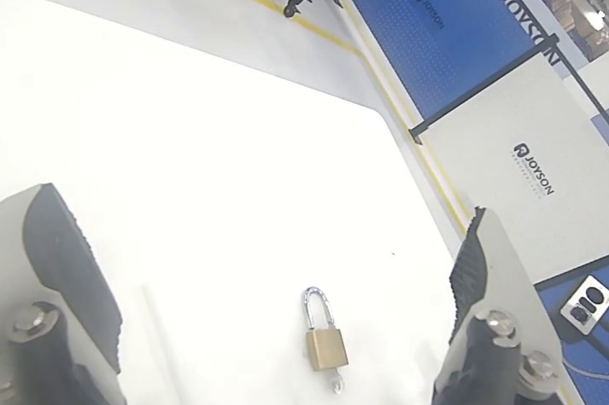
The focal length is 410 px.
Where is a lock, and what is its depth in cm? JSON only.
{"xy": [327, 355], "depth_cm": 35.6}
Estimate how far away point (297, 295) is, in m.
0.385
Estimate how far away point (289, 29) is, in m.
2.672
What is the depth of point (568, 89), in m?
2.545
